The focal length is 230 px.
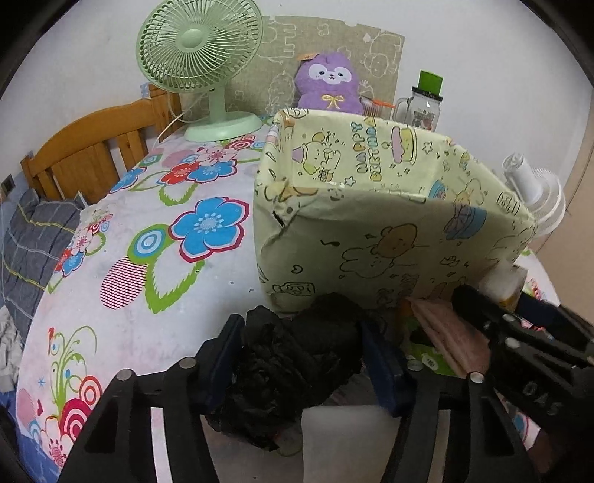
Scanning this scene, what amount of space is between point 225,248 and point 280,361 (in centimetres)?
13.1

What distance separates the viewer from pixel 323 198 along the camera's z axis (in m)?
0.082

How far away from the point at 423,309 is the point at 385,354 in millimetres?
62

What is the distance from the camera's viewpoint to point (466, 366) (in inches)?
3.13

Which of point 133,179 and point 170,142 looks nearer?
point 133,179

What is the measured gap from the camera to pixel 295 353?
0.295 feet

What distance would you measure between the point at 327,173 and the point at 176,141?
1.186 ft

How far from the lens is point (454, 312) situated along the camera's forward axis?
0.389 feet

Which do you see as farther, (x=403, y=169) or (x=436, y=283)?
(x=403, y=169)

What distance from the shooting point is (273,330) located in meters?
0.096

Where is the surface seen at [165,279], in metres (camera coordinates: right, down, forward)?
(-0.113, 0.017, 0.168)

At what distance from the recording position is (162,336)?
0.448 ft

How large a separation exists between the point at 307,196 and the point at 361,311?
0.069 m

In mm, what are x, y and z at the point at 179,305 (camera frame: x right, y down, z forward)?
(-91, 35, 154)

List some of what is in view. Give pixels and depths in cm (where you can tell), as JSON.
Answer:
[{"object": "purple plush", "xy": [330, 86], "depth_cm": 35.1}, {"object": "yellow cartoon-print box", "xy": [389, 208], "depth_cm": 8.4}, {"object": "crumpled black cloth", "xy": [293, 357], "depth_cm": 9.0}, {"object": "pink folded cloth", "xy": [445, 331], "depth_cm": 10.3}, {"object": "green fan", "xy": [200, 56]}, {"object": "wooden chair", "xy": [89, 152]}]

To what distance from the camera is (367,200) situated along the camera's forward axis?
8.2 cm

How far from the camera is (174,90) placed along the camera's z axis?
264 mm

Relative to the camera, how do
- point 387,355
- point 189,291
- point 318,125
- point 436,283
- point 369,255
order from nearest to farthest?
point 387,355, point 369,255, point 436,283, point 189,291, point 318,125
